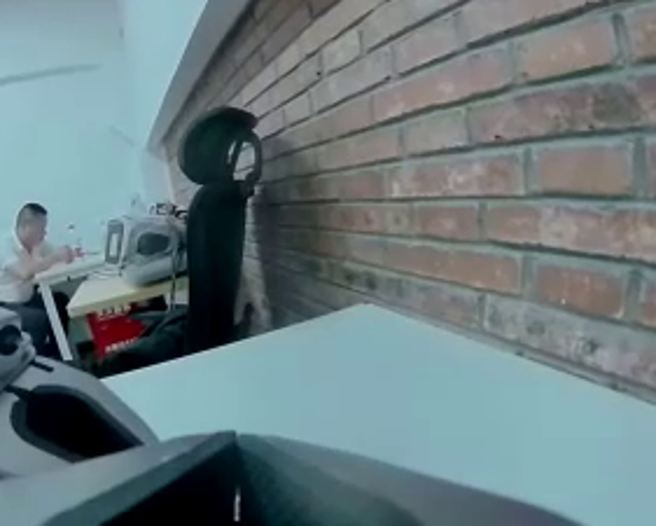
Relative to the camera, the surface at <134, 47> sits at a depth of 156 cm.
Of the background person at pixel <29, 246> and the surface at <440, 192>, the more remote from the camera is the background person at pixel <29, 246>.
The image puts the surface at <66, 167> at a depth of 177 cm.
